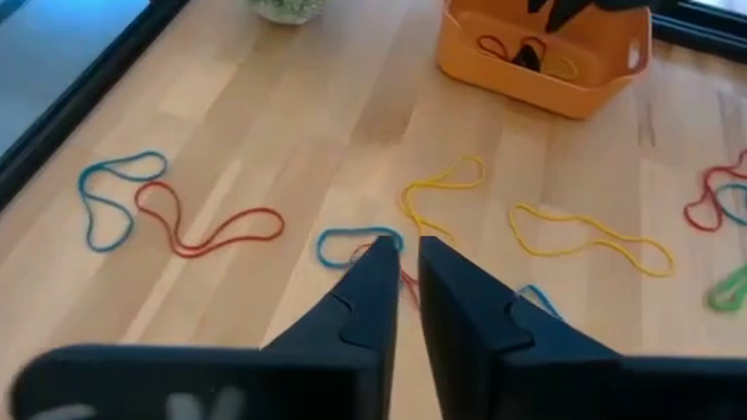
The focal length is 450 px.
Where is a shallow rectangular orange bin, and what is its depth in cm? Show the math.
Position in the image: (597, 50)
Opposite edges: (445, 3), (642, 71)
Size in the image = sqrt((642 - 445)^2 + (71 - 3)^2) = 208 px
Physical size: about 21.6 cm
Depth = focal length * physical size / size in the image = 450 * 21.6 / 208 = 46.7 cm
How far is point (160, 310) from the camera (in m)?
0.336
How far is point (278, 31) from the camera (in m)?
0.509
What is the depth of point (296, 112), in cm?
45.0
